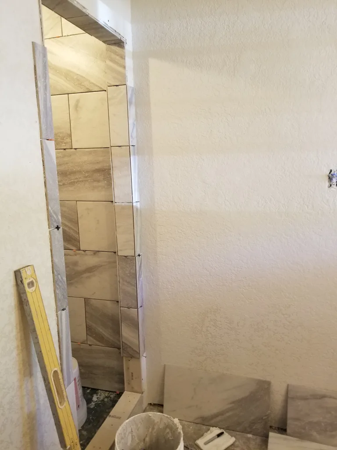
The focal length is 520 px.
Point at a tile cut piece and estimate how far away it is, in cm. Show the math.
Location: (218, 400)
Edges: (164, 386), (268, 411)
Size in pixels = sqrt((268 - 164)^2 + (411 - 386)^2) = 107 px
Physical size ≈ 56.0 cm
Distance from the camera = focal length * physical size / size in pixels = 520 * 56.0 / 107 = 272.1 cm
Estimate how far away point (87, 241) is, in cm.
286.6
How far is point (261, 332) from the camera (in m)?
2.623
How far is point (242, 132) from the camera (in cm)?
248.5
